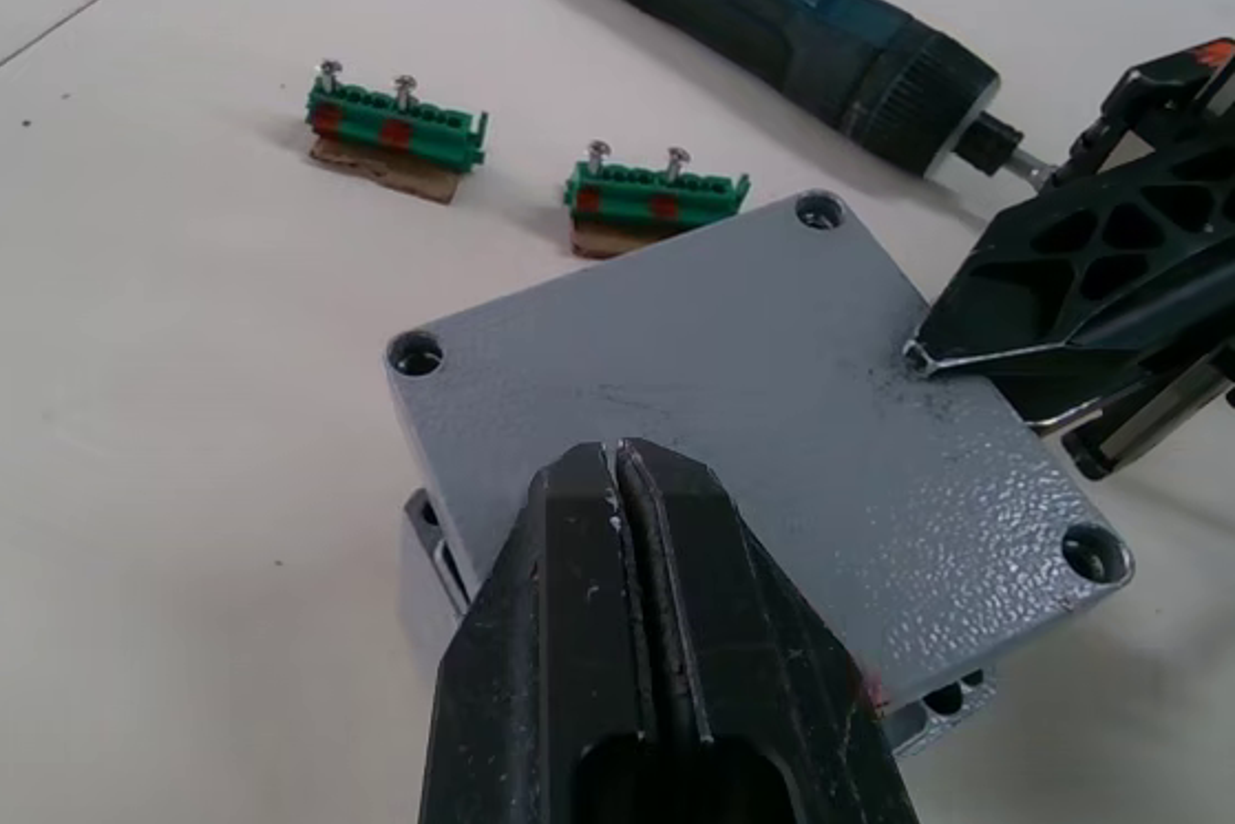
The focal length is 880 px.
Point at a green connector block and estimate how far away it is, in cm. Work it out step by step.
Location: (436, 135)
Edges: (307, 107), (482, 145)
Span in the image = √((482 − 307)² + (145 − 107)²) = 179 px
True span ≈ 4.7 cm
Depth = focal length × true span ÷ span in the image = 880 × 4.7 ÷ 179 = 23.1 cm
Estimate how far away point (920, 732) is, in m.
0.122
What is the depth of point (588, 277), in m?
0.130
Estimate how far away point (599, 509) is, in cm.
7.8
